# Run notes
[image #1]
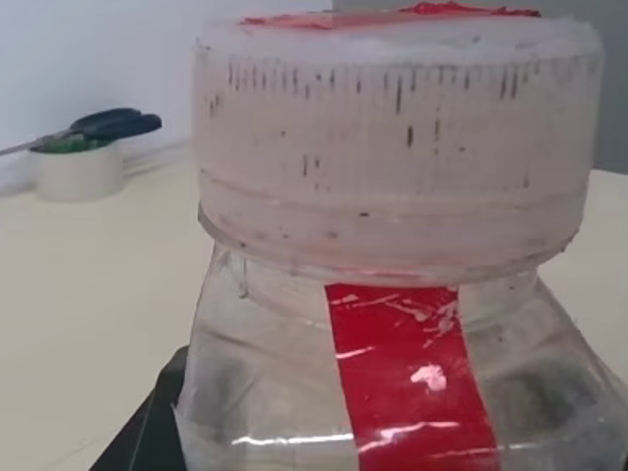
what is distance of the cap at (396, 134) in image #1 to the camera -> 5.7 centimeters
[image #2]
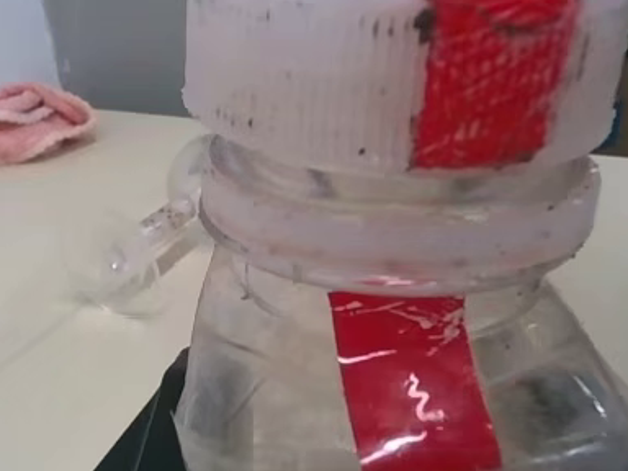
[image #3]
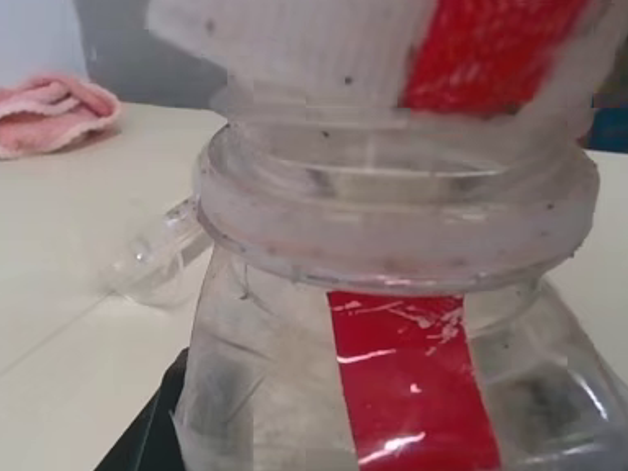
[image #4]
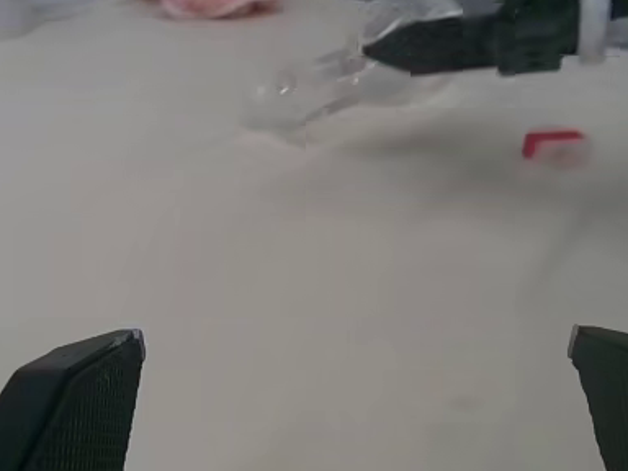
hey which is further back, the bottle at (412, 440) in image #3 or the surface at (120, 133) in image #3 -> the surface at (120, 133) in image #3
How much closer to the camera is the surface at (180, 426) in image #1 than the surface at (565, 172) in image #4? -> 32.7 centimeters
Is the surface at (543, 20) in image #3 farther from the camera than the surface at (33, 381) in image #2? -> no
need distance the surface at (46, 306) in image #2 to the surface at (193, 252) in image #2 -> 9.6 centimeters
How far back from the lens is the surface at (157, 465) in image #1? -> 6.4 centimeters
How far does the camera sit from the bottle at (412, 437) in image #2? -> 5.5 centimeters
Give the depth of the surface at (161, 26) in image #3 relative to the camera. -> 7.1 centimeters
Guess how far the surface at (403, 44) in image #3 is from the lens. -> 6.9 centimeters
